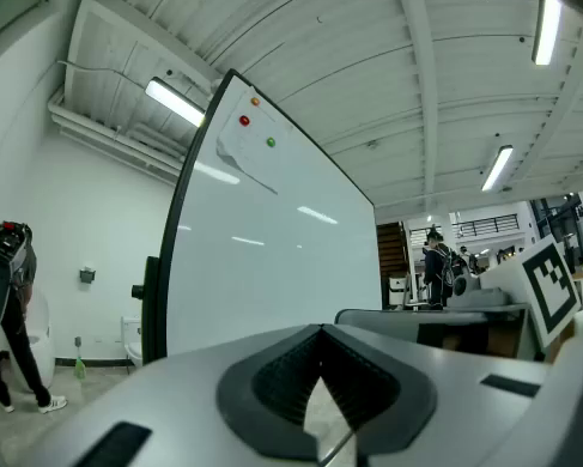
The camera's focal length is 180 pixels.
The distance from the camera to the ceiling tube lights @ (x=174, y=102) is 1.33 m.
From the viewpoint of this photo, the point at (x=447, y=116) is 1.40 m away.
The scene depth at the point at (x=158, y=297) is 0.26 m.
In this photo, of the point at (x=405, y=128) and the point at (x=321, y=153), the one closer to the camera is the point at (x=321, y=153).
